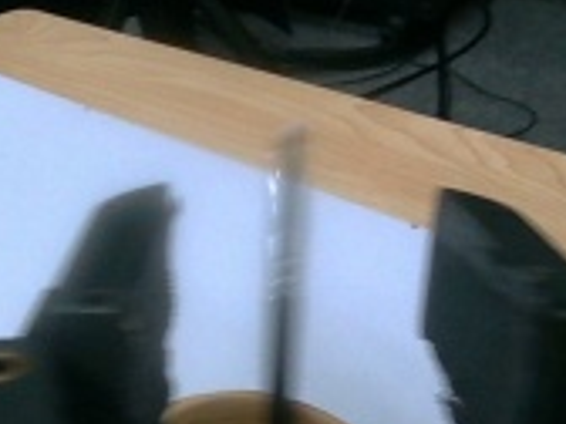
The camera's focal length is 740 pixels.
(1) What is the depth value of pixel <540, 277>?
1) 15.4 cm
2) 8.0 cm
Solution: 2)
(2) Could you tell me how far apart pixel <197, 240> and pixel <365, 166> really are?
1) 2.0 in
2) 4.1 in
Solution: 2)
